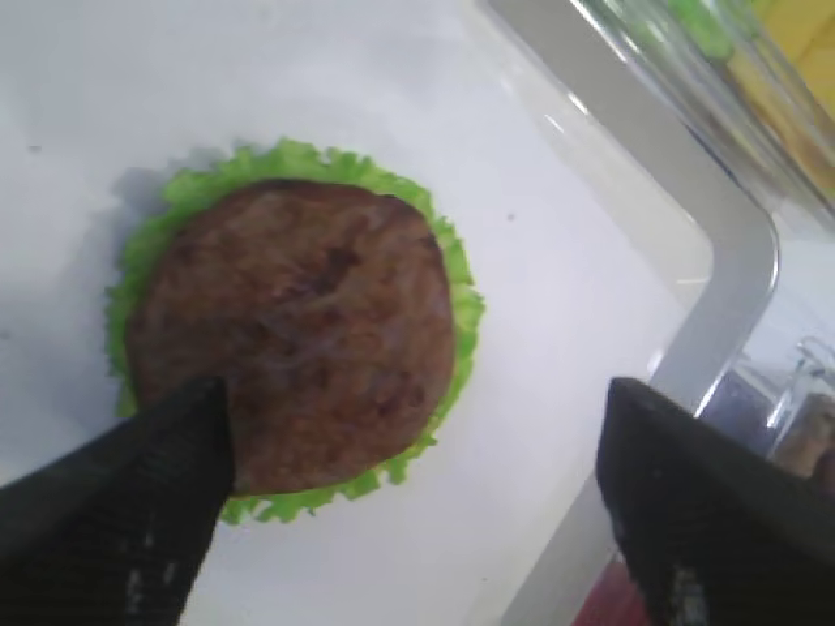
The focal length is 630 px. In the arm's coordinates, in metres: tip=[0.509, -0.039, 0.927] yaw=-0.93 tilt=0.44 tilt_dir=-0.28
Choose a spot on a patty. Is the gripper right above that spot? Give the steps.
Patty: at (294, 344)
Spot straight below the gripper: (353, 368)
Gap right in the picture ≈ -0.015 m
Gap up in the picture ≈ 0.007 m
Picture right, in the arm's axes = (cos(yaw), sin(yaw)) = (cos(-0.93), sin(-0.93)) = (0.598, -0.802)
Picture up, in the arm's axes = (-sin(yaw), cos(yaw)) = (0.802, 0.598)
Move = gap right × picture right + gap up × picture up = -0.015 × (0.598, -0.802) + 0.007 × (0.802, 0.598) = (-0.003, 0.016) m
Target = tip + move = (0.509, -0.039) + (-0.003, 0.016) = (0.506, -0.023) m
Distance to move = √((-0.003)² + 0.016²) = 0.016 m
Lined up (within 0.02 m)? 0.016 < 0.02, so yes
